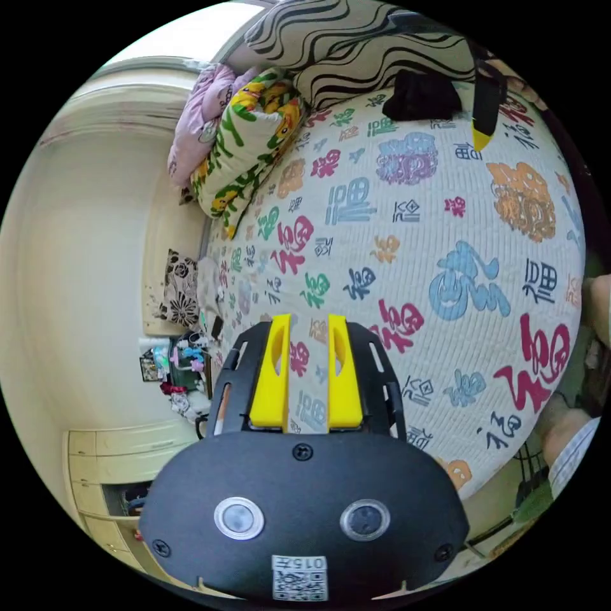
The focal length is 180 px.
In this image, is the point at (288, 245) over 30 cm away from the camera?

Yes

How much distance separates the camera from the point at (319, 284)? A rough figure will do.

57 cm

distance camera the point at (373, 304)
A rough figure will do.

44 cm

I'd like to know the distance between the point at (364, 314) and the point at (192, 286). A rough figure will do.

160 cm

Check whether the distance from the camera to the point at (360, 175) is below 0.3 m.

No

